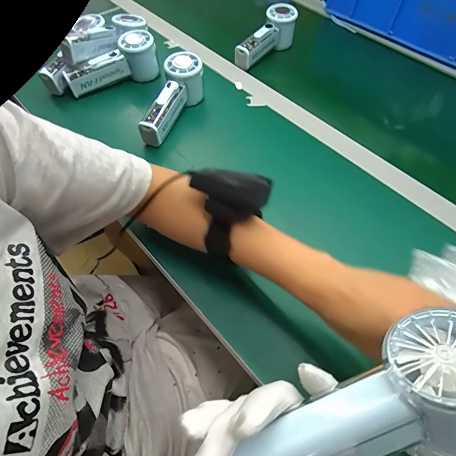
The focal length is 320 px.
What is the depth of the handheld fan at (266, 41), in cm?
58.8
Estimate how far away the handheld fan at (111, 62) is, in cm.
52.7
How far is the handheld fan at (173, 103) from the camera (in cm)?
48.0
